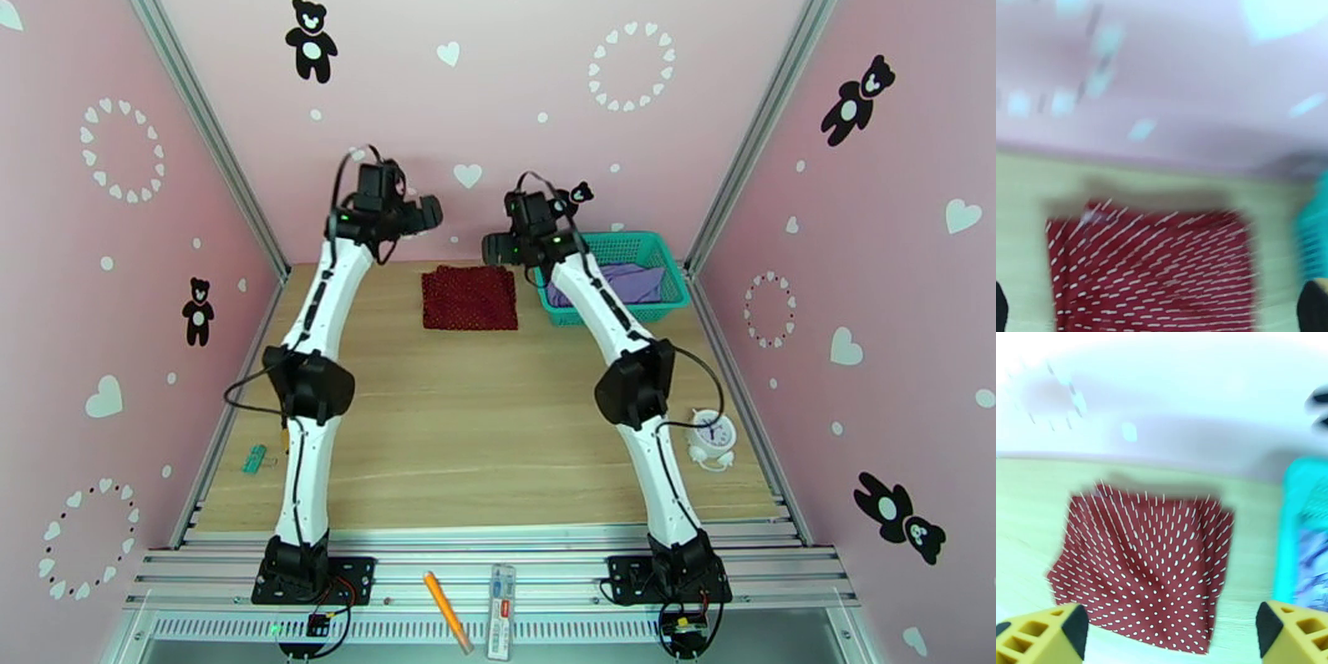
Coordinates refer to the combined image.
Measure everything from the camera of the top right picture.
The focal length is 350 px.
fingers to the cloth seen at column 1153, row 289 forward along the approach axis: 15.5 cm
